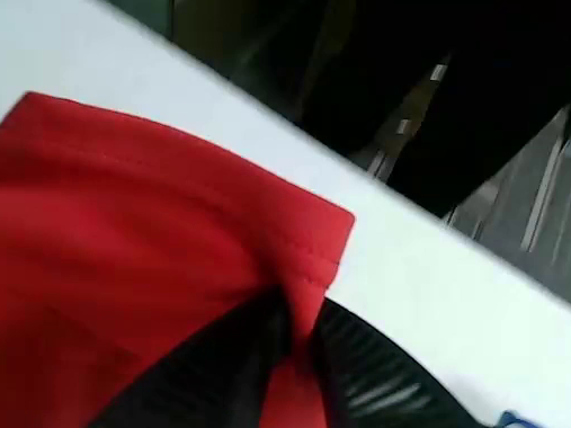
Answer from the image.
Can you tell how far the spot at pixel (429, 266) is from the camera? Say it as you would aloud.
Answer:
forty centimetres
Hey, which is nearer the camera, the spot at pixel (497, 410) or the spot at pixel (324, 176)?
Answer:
the spot at pixel (497, 410)
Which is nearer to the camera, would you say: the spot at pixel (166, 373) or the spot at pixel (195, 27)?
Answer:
the spot at pixel (166, 373)
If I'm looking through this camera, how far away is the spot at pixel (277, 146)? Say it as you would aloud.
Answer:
forty-two centimetres
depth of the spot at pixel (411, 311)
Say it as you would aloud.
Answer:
thirty-eight centimetres
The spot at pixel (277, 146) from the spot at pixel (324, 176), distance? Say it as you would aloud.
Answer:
five centimetres
